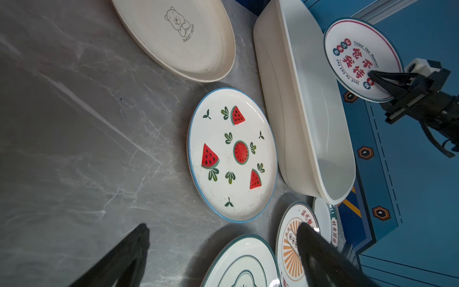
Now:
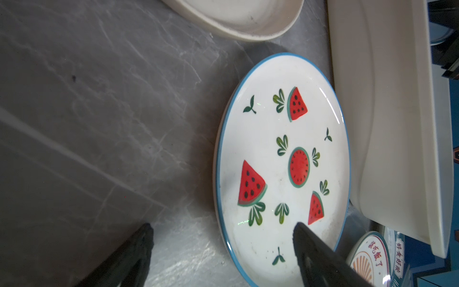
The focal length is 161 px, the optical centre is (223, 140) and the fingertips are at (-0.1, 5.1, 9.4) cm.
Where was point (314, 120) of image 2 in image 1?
[250, 126]
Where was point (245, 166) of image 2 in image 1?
[205, 146]
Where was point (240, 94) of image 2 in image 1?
[200, 108]
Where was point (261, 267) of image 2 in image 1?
[217, 204]
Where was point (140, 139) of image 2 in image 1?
[149, 128]
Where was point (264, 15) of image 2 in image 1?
[213, 68]
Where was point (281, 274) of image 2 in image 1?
[230, 212]
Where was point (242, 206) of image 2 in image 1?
[204, 167]
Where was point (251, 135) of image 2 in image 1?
[208, 130]
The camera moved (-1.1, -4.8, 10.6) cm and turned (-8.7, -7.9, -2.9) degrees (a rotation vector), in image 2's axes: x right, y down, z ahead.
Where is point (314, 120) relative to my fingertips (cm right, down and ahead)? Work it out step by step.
In image 1: (250, 126)
Lens distortion: small
Without the rotation = (250, 126) rotated by (8.7, 7.9, 2.9) degrees = (276, 102)
Disparity in x = 276 - 314 = -38 px
Pixels from centre = 276 - 223 = 53 px
Depth = (focal length * move right - pixels from centre * move ahead) / disparity = (161 * (-1.1) - 53 * 10.6) / (-38) = (-177.1 - 561.8) / (-38) = -738.9 / (-38) = 19.4 cm
Right of the camera = (x - centre x) * depth / focal length = (314 - 223) * 19.4 / 161 = 11.0 cm
Down from the camera = (y - centre y) * depth / focal length = (120 - 140) * 19.4 / 161 = -2.4 cm
Offset = (right, down, depth) - fingertips = (11.0, -2.4, 19.4) - (-0.1, 5.1, 9.4) = (11.1, -7.5, 10.0) cm
Between the fingers? no
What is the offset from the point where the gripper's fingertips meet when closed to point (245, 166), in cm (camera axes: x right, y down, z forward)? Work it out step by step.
In image 1: (205, 146)
Lens distortion: small
Without the rotation = (205, 146) rotated by (8.7, 7.9, 2.9) degrees = (228, 121)
Disparity in y = 121 - 166 = -45 px
Pixels from centre = 121 - 140 = -19 px
Depth = (focal length * move down - pixels from centre * move ahead) / disparity = (161 * (-4.8) - (-19) * 10.6) / (-45) = (-772.8 - (-201.4)) / (-45) = -571.4 / (-45) = 12.7 cm
Right of the camera ~ 1.7 cm
Down from the camera ~ 1.9 cm
Offset = (right, down, depth) - fingertips = (1.7, 1.9, 12.7) - (-0.1, 5.1, 9.4) = (1.8, -3.2, 3.3) cm
Between the fingers? no
